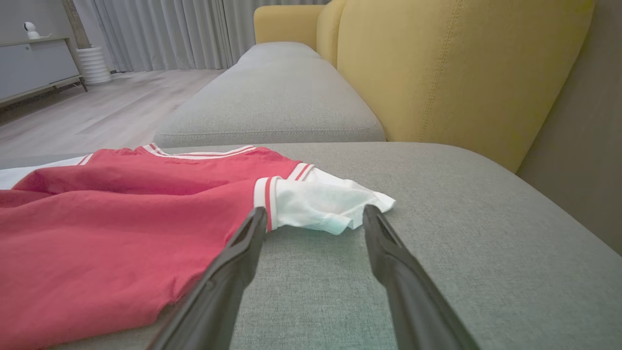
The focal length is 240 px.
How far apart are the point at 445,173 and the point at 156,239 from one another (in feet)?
1.053

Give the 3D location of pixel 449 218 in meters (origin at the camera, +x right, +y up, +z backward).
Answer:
(0.132, -0.023, -0.227)

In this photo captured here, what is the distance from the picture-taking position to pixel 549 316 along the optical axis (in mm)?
154

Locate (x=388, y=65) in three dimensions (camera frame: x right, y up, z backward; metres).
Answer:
(0.201, 0.334, -0.616)

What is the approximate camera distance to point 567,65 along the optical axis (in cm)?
42.8

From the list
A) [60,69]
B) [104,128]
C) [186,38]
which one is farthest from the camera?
[186,38]

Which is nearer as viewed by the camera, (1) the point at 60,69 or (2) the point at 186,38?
(1) the point at 60,69

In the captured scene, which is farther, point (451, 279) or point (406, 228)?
point (406, 228)

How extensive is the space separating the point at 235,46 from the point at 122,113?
1980mm

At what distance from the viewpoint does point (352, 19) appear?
1010 millimetres

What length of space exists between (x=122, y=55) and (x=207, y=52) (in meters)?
1.131

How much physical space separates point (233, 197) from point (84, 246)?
4.46 inches

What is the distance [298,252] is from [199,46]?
3.766 meters

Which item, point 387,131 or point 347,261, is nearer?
point 347,261

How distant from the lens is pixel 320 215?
184mm

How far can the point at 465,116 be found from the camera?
0.481 metres

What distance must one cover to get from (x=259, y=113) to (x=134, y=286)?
474mm

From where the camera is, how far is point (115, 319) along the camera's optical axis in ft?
0.436

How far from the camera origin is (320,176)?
257 millimetres

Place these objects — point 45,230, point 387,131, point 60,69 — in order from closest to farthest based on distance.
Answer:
point 45,230
point 387,131
point 60,69

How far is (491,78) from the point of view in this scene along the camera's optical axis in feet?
1.437

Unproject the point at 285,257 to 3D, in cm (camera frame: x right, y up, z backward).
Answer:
(-2.0, -4.8, -18.4)

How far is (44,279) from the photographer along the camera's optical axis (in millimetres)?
146
